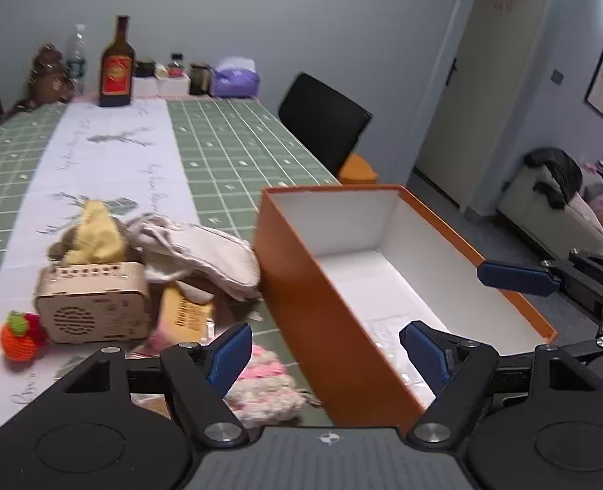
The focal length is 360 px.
I'd like the distance from the camera to the beige cloth pouch at pixel (202, 254).
Approximately 0.36 meters.
Give me the depth of the point at (236, 222).
Approximately 0.53 meters.
which of the yellow packet at pixel (183, 312) and the brown bottle at pixel (116, 68) does the camera see from farther away
The brown bottle.
For the purple tissue pack at pixel (233, 78) and the yellow plush at pixel (92, 230), how much farther from the camera is the first?
Approximately 0.71 meters.
I want the one farther from the camera, the point at (592, 46) or the orange box at pixel (322, 307).
The point at (592, 46).
Tell me if the wooden speaker box at pixel (92, 302) is nearer to the camera than 0.2 meters. Write 1 for yes and 0 for no.
0
Need depth of the point at (548, 171) from the camera.
Approximately 2.04 meters.
Relative to the camera, is the point at (309, 166) nearer than the point at (319, 29)? Write 1 for yes and 0 for no.
1
